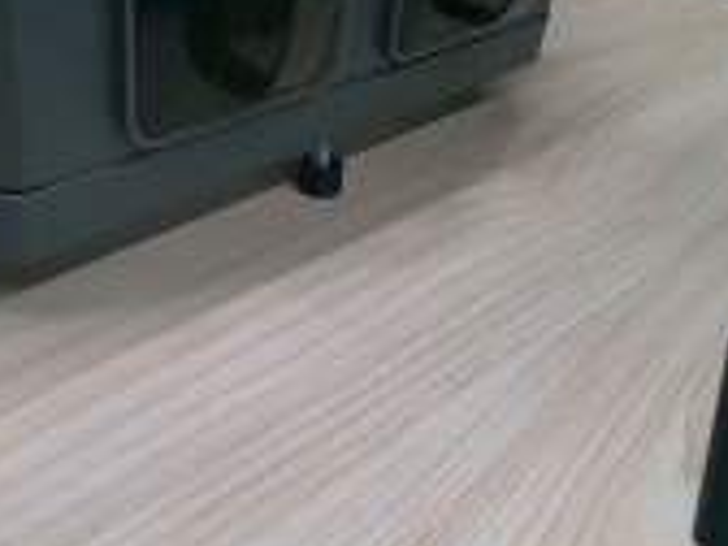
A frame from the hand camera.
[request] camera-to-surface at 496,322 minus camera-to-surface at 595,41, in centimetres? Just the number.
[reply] -26.7
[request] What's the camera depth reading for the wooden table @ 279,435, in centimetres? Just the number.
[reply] 23.1
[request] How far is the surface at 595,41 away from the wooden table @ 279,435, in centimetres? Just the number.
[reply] 39.5
